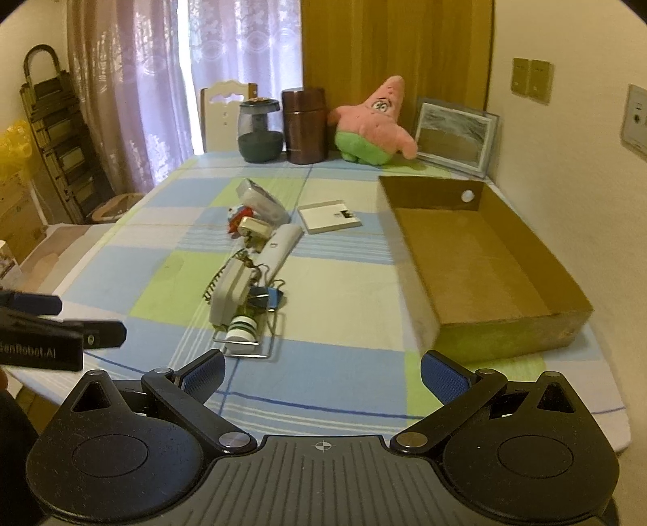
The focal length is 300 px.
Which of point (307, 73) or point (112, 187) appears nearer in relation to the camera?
point (307, 73)

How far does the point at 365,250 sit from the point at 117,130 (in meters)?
2.036

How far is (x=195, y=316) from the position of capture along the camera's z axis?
13.40 inches

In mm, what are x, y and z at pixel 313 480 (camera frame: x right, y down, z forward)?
(-2, 36, 46)

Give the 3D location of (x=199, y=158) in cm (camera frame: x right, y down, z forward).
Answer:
(-36.2, -35.6, 78.3)

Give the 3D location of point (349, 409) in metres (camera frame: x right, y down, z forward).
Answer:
(0.024, 0.115, 0.252)

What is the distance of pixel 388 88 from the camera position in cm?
61.1

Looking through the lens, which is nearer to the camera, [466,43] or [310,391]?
[310,391]

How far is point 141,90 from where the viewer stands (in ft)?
4.354

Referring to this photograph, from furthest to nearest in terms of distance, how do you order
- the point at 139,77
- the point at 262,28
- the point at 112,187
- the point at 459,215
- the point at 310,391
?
the point at 112,187
the point at 139,77
the point at 262,28
the point at 459,215
the point at 310,391

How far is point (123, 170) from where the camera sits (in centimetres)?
171.9

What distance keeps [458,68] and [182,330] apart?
32.93 inches

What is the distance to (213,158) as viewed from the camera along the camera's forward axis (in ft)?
2.528

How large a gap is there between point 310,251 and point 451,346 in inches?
9.62

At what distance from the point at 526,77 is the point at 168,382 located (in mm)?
722

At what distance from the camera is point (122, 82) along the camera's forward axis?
1.276m

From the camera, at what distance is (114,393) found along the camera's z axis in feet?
0.210

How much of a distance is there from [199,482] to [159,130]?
2029 millimetres

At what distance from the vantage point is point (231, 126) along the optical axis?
1.290 m

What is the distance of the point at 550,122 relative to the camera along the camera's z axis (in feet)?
1.225

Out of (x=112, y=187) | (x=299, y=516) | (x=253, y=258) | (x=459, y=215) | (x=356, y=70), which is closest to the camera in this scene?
(x=299, y=516)

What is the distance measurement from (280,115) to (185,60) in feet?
3.857

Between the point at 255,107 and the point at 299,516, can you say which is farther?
the point at 255,107
